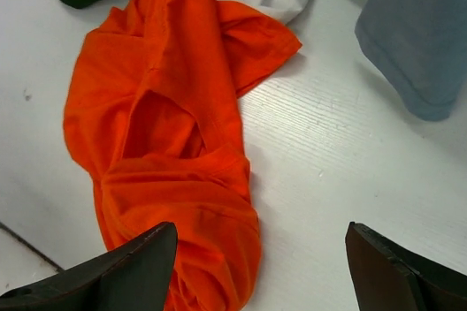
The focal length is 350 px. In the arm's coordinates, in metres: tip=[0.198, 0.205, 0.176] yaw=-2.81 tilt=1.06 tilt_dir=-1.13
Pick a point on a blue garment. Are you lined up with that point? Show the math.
Blue garment: pixel (426, 23)
Going straight down, the gripper lands at: (302, 239)
Offset right in the picture ≈ 0.096 m
Offset up in the picture ≈ 0.134 m
Picture right, in the arm's axes = (cos(yaw), sin(yaw)) = (cos(-2.81), sin(-2.81)) = (-0.946, -0.326)
Picture up, in the arm's axes = (-sin(yaw), cos(yaw)) = (0.326, -0.946)
Move = offset right · picture right + offset up · picture up = 0.096 · (-0.946, -0.326) + 0.134 · (0.326, -0.946) = (-0.047, -0.158) m
Goal = tip + move = (0.198, 0.205) + (-0.047, -0.158) = (0.151, 0.047) m
Distance to move = √((-0.047)² + (-0.158)²) = 0.165 m
Lined up (within 0.02 m)? 0.165 ≥ 0.02, so no
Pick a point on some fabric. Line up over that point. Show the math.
Fabric: pixel (161, 74)
Going straight down, the gripper lands at: (302, 239)
Offset right in the picture ≈ -0.113 m
Offset up in the picture ≈ 0.145 m
Picture right, in the arm's axes = (cos(yaw), sin(yaw)) = (cos(-2.81), sin(-2.81)) = (-0.946, -0.326)
Picture up, in the arm's axes = (-sin(yaw), cos(yaw)) = (0.326, -0.946)
Move = offset right · picture right + offset up · picture up = -0.113 · (-0.946, -0.326) + 0.145 · (0.326, -0.946) = (0.154, -0.100) m
Goal = tip + move = (0.198, 0.205) + (0.154, -0.100) = (0.352, 0.105) m
Distance to move = √(0.154² + (-0.100)²) = 0.184 m
Lined up before moving (within 0.02 m)? 0.184 ≥ 0.02, so no
